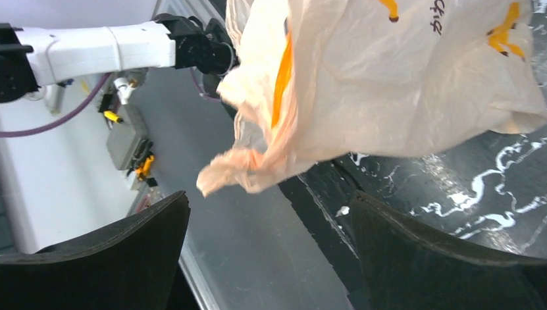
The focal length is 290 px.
Give me the range from the camera to point (461, 65). Answer in m.
0.240
Point (245, 191): more than 1 metre from the lens or not? Yes or no?
no
Which is the far one, point (51, 142) or point (496, 57)?
point (51, 142)
Let me know whether point (104, 103) is farther from the camera than 0.6 metres. Yes or no?
yes
Camera distance of point (480, 126), in m?
0.254
what is distance of point (113, 189) to the camera
Answer in m.
2.205
